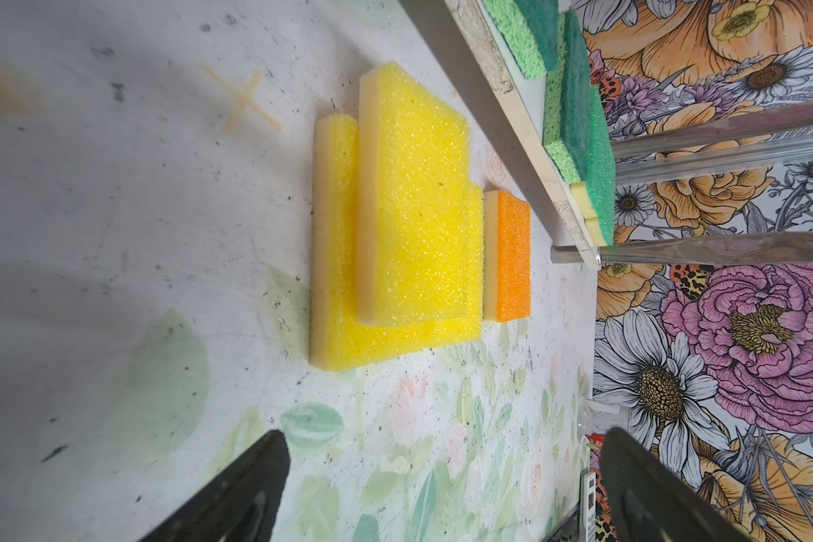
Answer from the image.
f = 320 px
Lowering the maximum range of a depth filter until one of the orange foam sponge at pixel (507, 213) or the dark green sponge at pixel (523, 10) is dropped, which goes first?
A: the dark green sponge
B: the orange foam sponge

B

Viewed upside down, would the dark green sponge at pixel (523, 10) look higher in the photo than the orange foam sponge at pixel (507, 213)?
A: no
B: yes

A

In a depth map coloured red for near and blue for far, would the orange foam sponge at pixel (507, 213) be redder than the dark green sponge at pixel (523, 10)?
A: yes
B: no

B

